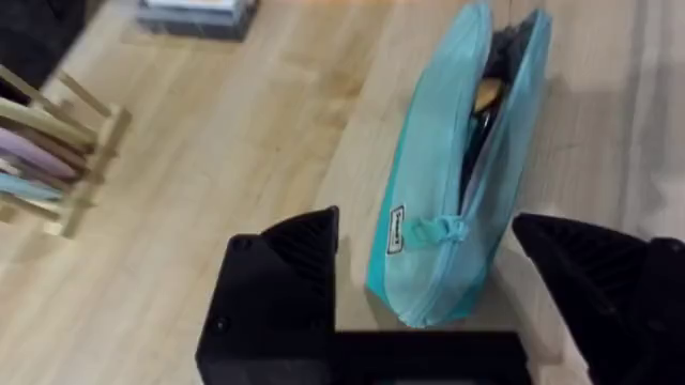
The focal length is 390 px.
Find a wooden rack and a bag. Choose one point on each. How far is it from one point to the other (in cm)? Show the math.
Wooden rack: at (97, 171), depth ≈ 34.8 cm
Bag: at (439, 183), depth ≈ 22.8 cm
Difference in the image plane ≈ 27.5 cm
Depth difference = 34.8 − 22.8 = 12.0 cm
Distance = √(difference in the image plane² + depth difference²) = √(27.5² + 12.0²) = 30.0 cm
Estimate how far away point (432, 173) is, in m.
0.240
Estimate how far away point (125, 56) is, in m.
0.409
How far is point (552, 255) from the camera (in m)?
0.180
